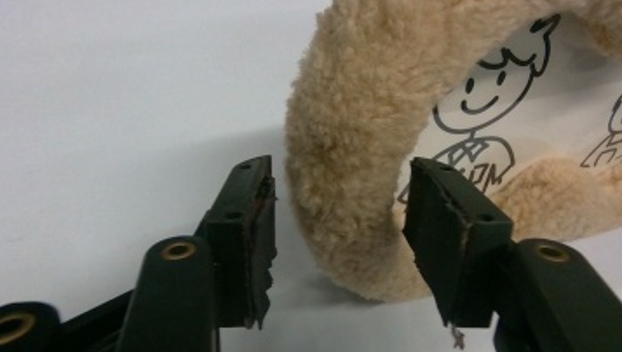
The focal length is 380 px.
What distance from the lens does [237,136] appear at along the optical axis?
0.615ft

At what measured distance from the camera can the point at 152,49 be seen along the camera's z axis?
22.0cm

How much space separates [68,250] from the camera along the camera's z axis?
0.141 metres

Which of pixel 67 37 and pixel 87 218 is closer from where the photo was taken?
pixel 87 218

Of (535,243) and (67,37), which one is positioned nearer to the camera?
(535,243)

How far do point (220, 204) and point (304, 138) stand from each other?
24 mm

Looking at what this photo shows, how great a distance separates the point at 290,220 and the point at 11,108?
145 millimetres

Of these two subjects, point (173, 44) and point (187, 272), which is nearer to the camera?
point (187, 272)

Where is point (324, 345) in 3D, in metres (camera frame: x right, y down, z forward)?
(0.005, 0.060, 0.133)

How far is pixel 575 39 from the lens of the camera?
0.342 ft

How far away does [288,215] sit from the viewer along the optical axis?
164 millimetres

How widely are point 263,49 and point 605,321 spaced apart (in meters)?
0.218

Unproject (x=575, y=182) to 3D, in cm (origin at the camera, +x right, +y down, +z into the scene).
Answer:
(10.6, 0.2, 15.2)

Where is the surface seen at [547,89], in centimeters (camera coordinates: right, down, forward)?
(7.4, -2.7, 11.8)

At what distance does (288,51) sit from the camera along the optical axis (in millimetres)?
237

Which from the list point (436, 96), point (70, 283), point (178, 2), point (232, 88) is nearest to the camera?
point (436, 96)

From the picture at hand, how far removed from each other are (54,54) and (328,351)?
208 mm

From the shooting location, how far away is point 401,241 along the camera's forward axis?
10.9cm

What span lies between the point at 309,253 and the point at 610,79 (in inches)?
4.81

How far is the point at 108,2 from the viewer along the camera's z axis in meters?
0.243

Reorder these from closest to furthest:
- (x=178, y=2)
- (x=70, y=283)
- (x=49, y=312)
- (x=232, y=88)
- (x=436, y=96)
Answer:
1. (x=49, y=312)
2. (x=436, y=96)
3. (x=70, y=283)
4. (x=232, y=88)
5. (x=178, y=2)

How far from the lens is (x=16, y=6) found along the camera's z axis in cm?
22.7

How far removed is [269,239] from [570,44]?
0.099 metres
